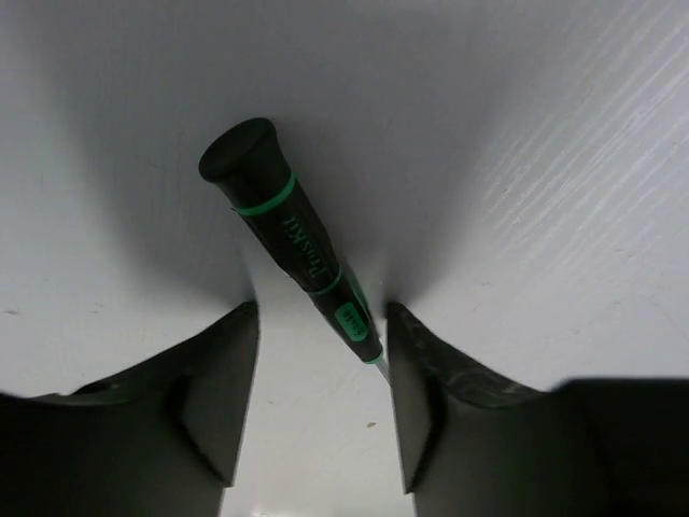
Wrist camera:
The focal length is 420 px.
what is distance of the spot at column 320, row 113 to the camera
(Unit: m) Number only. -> 0.097
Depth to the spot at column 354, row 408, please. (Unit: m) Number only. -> 0.205
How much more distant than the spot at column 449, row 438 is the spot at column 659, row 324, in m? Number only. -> 0.093
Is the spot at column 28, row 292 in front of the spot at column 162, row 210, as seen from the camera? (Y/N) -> N
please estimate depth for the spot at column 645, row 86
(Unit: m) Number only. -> 0.092
